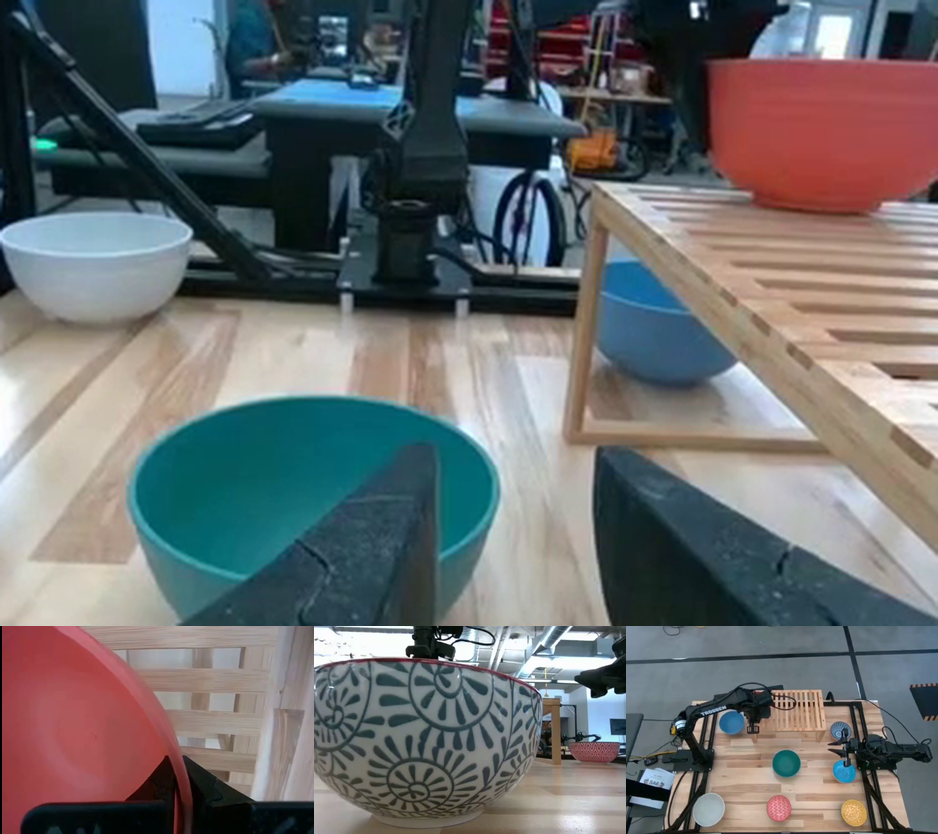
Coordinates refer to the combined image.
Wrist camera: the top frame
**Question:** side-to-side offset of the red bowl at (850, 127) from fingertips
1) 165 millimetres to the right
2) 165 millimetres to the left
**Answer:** 1

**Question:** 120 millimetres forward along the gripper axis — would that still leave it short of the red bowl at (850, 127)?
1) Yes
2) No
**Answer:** 1

